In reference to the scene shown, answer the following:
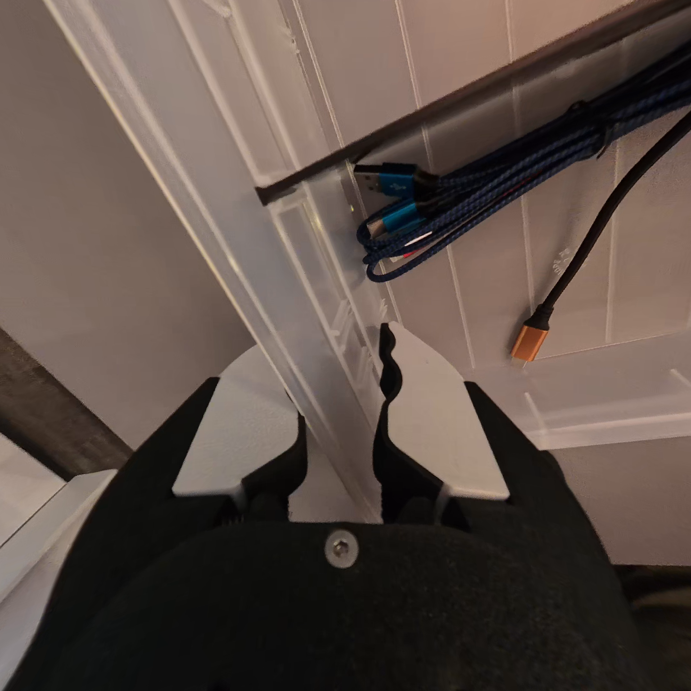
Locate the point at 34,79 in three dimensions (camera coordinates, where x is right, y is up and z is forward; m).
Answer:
(-0.144, 0.123, 0.135)

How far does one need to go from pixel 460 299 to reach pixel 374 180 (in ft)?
0.251

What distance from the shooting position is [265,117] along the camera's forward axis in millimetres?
89

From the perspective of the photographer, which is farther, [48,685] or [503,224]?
[503,224]

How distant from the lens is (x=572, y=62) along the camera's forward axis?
106 mm

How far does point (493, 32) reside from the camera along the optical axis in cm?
10.6

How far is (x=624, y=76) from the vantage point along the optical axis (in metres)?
0.106

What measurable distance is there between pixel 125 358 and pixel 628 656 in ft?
0.926

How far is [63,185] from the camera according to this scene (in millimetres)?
160

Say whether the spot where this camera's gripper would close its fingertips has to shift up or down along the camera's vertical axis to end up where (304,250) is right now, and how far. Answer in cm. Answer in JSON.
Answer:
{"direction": "up", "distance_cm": 2.3}

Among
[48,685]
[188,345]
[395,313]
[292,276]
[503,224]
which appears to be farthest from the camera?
[188,345]

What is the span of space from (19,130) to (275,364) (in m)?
0.200

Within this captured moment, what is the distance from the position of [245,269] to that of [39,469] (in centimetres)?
267.2

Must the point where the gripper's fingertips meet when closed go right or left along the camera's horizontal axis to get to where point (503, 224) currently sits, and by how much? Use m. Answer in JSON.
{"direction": "right", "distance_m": 0.076}

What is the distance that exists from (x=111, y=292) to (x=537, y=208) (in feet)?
0.833

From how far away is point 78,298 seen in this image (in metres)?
0.200

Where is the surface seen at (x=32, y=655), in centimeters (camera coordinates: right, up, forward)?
(-4.4, -4.4, 4.1)

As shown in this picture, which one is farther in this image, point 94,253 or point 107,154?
point 94,253

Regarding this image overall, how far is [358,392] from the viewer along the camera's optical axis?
0.395 feet

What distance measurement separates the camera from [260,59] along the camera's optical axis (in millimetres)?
93

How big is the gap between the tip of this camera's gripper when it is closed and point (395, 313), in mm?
42

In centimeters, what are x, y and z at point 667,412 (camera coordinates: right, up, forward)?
(14.3, -3.0, 12.9)

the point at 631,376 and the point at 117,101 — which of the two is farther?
the point at 631,376

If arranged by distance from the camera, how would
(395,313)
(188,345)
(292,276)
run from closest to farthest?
(292,276)
(395,313)
(188,345)

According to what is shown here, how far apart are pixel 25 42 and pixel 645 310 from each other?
12.49 inches

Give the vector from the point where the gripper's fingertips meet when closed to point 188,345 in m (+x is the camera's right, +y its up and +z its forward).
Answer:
(-0.112, -0.009, 0.065)

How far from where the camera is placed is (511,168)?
114 mm
